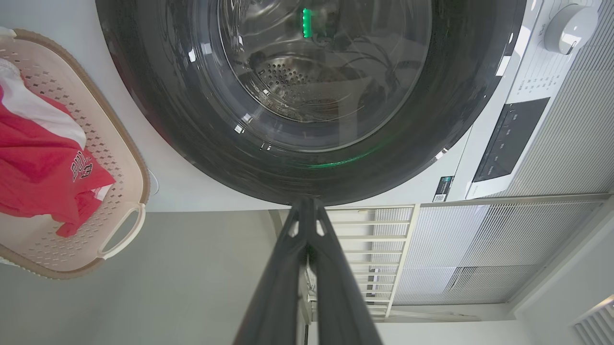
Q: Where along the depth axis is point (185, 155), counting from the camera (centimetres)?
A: 39.4 cm
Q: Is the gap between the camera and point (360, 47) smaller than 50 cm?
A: yes
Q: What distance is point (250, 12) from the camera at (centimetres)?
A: 32.1 cm
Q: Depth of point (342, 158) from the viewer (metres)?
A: 0.433 m
